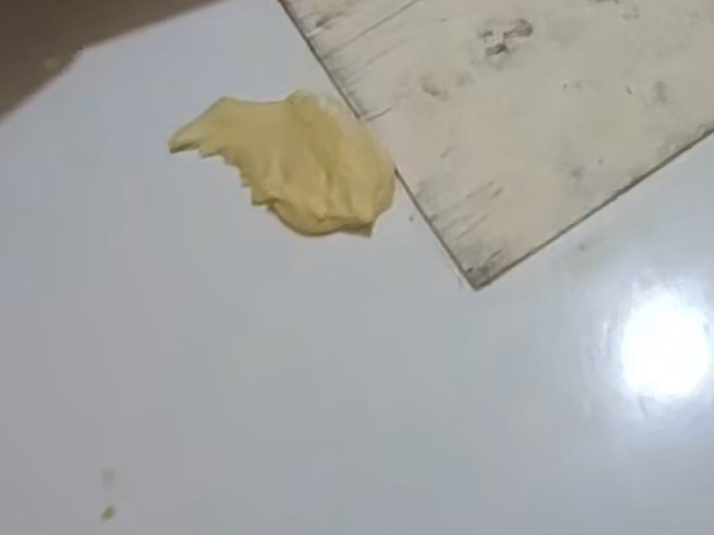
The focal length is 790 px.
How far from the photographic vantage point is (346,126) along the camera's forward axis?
2.190 ft

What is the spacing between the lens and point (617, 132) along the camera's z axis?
0.637 metres

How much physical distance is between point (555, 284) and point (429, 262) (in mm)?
103

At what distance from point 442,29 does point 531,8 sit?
0.085 m

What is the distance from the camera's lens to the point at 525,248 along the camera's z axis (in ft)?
2.066

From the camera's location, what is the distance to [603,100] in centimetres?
64.6

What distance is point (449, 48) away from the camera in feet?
2.262

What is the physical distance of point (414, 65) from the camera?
68.9cm

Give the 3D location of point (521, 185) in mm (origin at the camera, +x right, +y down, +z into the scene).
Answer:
(137, -68, 641)

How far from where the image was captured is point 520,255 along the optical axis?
2.068 feet

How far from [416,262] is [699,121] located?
26.7 cm

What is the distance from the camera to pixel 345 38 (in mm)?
716

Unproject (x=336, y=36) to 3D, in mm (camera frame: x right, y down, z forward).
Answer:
(-17, -212, 718)

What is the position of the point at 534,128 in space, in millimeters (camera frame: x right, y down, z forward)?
(152, -118, 652)

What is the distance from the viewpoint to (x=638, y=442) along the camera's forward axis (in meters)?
0.609
